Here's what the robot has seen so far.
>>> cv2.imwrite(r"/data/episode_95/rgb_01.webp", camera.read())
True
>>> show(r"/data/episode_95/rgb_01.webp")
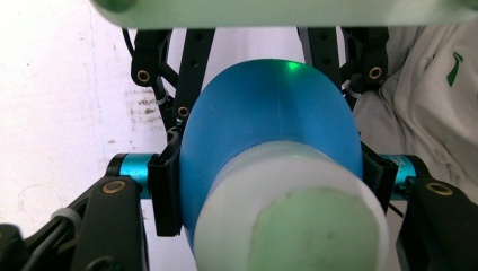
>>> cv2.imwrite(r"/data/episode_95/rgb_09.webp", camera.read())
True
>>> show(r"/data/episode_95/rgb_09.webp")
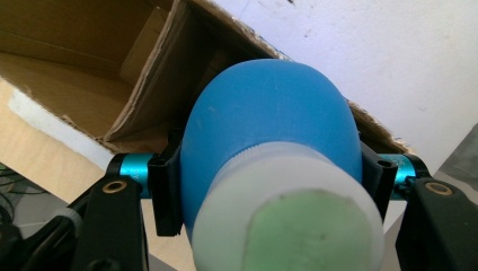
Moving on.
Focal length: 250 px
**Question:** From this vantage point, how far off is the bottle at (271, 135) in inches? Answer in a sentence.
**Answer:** Relative to the camera, the bottle at (271, 135) sits at a depth of 3.0 inches.

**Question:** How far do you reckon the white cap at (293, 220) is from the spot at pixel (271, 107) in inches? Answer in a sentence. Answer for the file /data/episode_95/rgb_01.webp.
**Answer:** The real-world distance between the white cap at (293, 220) and the spot at pixel (271, 107) is approximately 1.3 inches.

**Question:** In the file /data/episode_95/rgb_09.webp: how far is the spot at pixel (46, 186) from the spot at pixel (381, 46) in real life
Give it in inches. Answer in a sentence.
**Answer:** The distance of the spot at pixel (381, 46) from the spot at pixel (46, 186) is about 18.8 inches.

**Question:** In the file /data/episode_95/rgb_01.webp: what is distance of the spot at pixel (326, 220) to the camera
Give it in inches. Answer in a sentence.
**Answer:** The spot at pixel (326, 220) lies at roughly 2.1 inches from the camera.

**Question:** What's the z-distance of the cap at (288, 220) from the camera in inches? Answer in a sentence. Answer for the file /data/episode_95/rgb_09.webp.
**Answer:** The image puts the cap at (288, 220) at a depth of 2.1 inches.

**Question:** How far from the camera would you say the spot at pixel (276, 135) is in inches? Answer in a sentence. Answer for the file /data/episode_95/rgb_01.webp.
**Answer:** Looking through the camera, the spot at pixel (276, 135) is about 2.7 inches away.

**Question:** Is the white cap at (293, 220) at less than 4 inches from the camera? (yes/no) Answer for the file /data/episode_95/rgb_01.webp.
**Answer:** yes

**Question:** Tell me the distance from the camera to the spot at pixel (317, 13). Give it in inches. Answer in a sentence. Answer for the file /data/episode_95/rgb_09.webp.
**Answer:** The spot at pixel (317, 13) lies at roughly 10.8 inches from the camera.

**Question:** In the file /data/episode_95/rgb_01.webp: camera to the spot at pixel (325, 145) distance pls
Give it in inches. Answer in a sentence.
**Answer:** The distance between the lens and the spot at pixel (325, 145) is 3.0 inches.

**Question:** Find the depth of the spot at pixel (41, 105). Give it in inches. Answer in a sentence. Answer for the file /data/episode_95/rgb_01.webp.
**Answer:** In camera coordinates, the spot at pixel (41, 105) has a depth of 11.6 inches.

